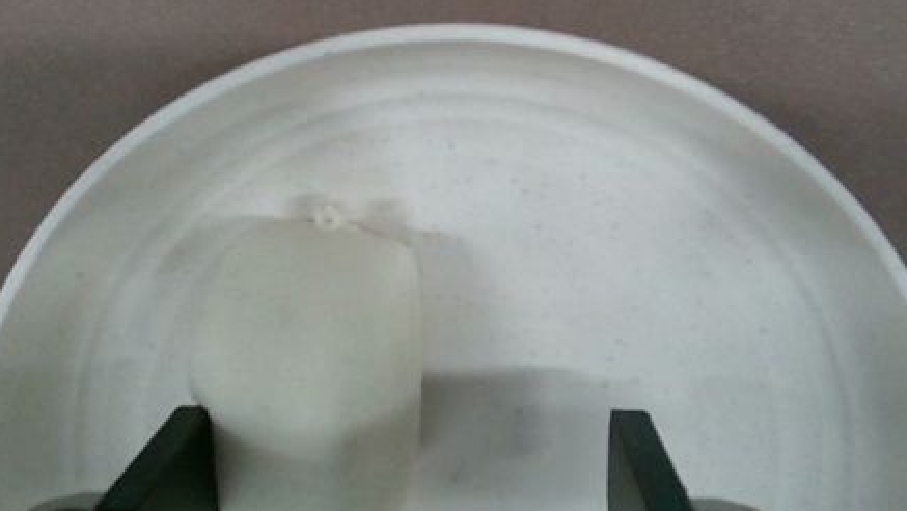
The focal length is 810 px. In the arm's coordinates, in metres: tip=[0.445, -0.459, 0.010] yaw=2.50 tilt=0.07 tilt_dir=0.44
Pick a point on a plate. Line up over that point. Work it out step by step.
Plate: pixel (629, 244)
Spot straight below the gripper: (412, 469)
Offset right in the image ≈ 0.045 m
Offset up in the image ≈ 0.044 m
Image right, in the arm's axes = (cos(yaw), sin(yaw)) = (cos(2.50), sin(2.50)) = (-0.801, 0.598)
Image up, in the arm's axes = (-sin(yaw), cos(yaw)) = (-0.598, -0.801)
Move = offset right × image right + offset up × image up = 0.045 × (-0.801, 0.598) + 0.044 × (-0.598, -0.801) = (-0.062, -0.008) m
Goal = tip + move = (0.445, -0.459) + (-0.062, -0.008) = (0.383, -0.467) m
Length of the move = √((-0.062)² + (-0.008)²) = 0.063 m
Lined up to begin with (within 0.02 m)? 0.063 ≥ 0.02, so no
